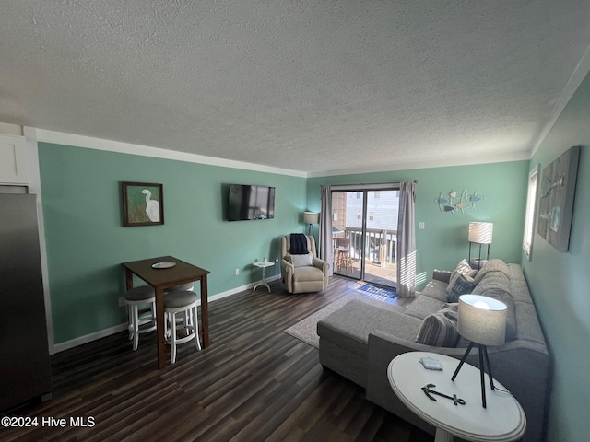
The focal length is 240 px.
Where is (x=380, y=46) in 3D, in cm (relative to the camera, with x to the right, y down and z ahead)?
(41, -84, 114)

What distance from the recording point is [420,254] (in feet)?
13.8

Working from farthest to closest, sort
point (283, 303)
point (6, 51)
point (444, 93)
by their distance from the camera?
point (283, 303)
point (444, 93)
point (6, 51)

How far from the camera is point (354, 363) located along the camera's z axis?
2.13 meters

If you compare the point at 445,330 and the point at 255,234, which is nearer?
the point at 445,330

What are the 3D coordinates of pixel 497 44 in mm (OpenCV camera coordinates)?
(955, -833, 1115)

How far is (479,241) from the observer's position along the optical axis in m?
3.33

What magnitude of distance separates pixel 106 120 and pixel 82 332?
2.43 meters

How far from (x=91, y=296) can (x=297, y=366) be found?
2.53 m

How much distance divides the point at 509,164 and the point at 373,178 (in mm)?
1994

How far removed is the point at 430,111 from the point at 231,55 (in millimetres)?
1598

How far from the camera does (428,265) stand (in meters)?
4.15

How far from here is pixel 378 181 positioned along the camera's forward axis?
182 inches

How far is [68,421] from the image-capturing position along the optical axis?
181 centimetres

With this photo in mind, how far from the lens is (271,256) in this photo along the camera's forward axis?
4988mm

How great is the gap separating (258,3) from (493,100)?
1785mm

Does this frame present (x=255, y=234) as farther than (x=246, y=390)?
Yes

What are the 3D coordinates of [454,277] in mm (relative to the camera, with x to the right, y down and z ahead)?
(2083, 738, 3076)

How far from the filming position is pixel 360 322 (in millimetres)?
2336

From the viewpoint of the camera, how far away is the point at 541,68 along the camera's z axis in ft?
4.30

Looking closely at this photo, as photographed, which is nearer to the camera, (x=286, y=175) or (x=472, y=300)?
(x=472, y=300)

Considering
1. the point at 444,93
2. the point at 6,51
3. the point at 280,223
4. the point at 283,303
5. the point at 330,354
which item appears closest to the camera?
the point at 6,51

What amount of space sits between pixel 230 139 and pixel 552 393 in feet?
10.8
